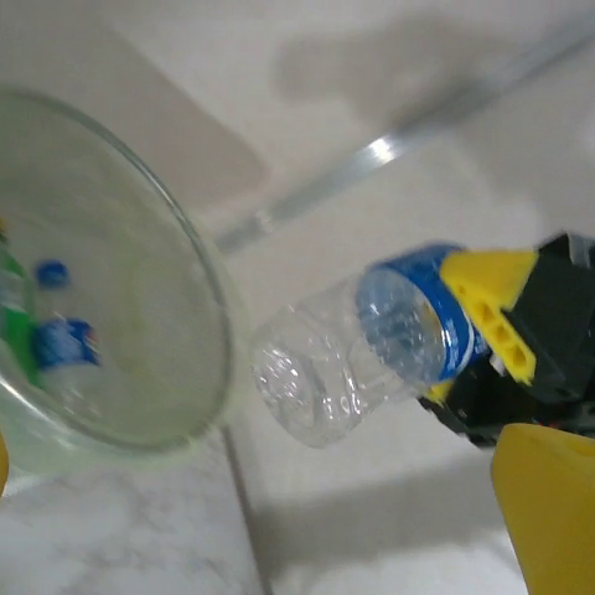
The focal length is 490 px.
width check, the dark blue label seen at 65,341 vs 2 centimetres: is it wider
yes
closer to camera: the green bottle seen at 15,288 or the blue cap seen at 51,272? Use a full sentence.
In the comparison between the green bottle seen at 15,288 and the blue cap seen at 51,272, the closer to the camera is the green bottle.
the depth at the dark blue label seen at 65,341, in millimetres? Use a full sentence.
The dark blue label seen at 65,341 has a depth from the camera of 407 millimetres.
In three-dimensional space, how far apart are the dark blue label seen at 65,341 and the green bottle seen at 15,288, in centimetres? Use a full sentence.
Measured in 3D, the distance from the dark blue label seen at 65,341 to the green bottle seen at 15,288 is 5.9 centimetres.
